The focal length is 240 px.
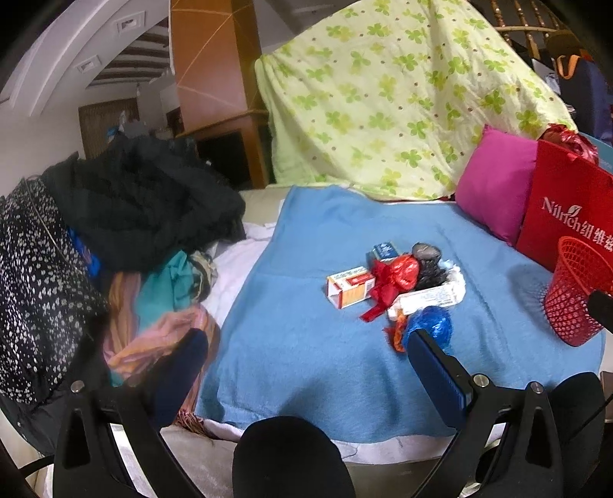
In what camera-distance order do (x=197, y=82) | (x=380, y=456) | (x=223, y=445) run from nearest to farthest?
(x=380, y=456), (x=223, y=445), (x=197, y=82)

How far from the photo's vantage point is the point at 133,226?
460mm

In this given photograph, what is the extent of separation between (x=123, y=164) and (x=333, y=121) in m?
0.913

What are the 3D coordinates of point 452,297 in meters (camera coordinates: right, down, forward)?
(0.259, 0.059, 0.352)

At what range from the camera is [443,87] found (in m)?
0.703

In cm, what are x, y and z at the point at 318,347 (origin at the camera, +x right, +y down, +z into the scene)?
(2.1, 13.6, 36.2)

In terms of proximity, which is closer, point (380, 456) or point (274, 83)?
point (380, 456)

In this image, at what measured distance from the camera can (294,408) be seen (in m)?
0.289

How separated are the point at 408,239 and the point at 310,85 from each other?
907 mm

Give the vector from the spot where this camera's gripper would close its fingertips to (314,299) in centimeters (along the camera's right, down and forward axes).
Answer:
(1.9, 3.6, 33.0)

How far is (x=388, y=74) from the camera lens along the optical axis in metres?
0.810

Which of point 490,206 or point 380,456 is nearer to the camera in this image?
point 380,456

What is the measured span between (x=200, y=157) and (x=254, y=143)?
0.976 ft

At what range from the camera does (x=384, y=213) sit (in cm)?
77.2

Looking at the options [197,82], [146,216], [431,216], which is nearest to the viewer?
[146,216]

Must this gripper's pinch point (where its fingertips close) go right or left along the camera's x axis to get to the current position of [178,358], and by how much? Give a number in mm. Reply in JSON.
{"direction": "left", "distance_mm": 51}

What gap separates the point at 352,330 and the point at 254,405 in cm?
20.0

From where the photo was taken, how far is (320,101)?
0.940 m

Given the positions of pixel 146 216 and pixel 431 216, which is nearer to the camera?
pixel 146 216

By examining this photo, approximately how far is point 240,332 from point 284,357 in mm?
107

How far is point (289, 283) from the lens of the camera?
515mm

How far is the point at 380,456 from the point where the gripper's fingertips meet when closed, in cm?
24.8

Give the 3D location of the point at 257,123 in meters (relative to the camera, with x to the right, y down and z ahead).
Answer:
(-0.226, -0.664, 0.953)

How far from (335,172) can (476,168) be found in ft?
2.029

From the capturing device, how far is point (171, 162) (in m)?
0.542

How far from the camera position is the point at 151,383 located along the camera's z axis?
6.1 cm

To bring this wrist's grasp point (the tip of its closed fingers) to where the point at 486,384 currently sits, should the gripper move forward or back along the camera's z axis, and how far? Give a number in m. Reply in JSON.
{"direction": "back", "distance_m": 0.076}
